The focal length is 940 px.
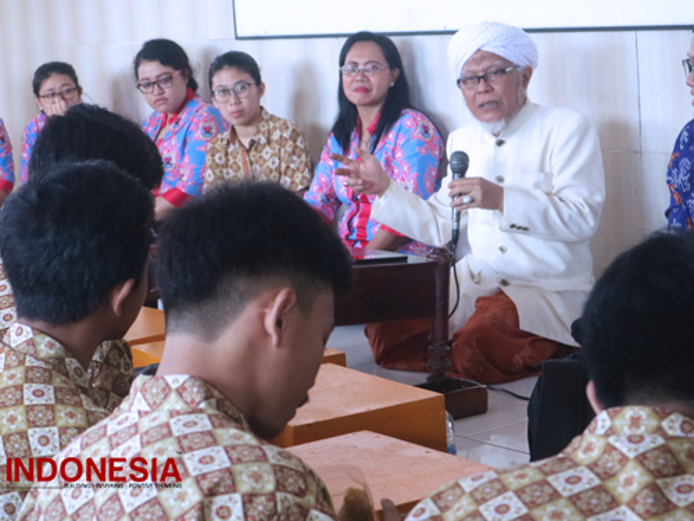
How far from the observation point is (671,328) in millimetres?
896

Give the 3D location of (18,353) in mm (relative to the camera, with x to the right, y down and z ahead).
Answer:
(-460, 130, 1306)

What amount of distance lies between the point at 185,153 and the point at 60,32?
1.99 m

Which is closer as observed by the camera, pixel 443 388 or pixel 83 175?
pixel 83 175

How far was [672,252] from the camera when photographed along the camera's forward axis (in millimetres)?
923

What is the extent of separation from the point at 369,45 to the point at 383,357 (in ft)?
4.70

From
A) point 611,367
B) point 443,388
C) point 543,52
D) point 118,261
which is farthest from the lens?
point 543,52

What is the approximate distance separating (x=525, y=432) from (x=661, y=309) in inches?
83.4

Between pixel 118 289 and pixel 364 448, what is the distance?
572mm

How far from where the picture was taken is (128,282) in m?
1.40

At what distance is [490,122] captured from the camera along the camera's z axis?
3.55m

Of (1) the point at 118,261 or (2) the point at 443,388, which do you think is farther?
(2) the point at 443,388

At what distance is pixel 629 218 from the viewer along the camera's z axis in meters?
3.66

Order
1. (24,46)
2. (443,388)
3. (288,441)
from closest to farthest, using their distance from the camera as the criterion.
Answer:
(288,441)
(443,388)
(24,46)

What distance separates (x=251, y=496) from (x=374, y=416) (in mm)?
1079

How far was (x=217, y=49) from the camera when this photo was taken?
18.3 ft

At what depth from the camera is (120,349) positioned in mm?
1676

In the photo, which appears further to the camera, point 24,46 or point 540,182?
point 24,46

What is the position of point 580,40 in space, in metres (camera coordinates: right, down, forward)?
(0.92, -0.86, 3.72)

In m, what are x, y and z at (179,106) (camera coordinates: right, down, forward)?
(-0.94, -0.86, 5.25)

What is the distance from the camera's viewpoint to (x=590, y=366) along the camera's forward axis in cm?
97

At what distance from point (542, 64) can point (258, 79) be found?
1.50 meters

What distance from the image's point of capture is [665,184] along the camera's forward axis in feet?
11.5
